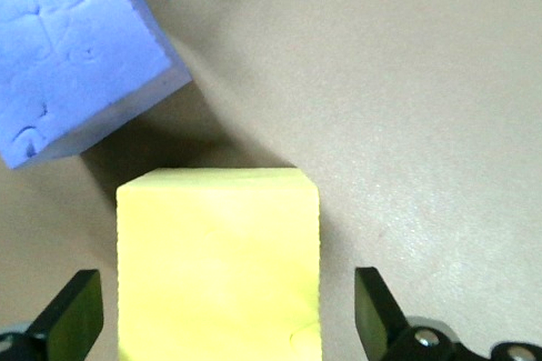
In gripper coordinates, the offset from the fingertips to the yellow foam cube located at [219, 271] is 0.000m left, 0.021m up and 0.040m back.
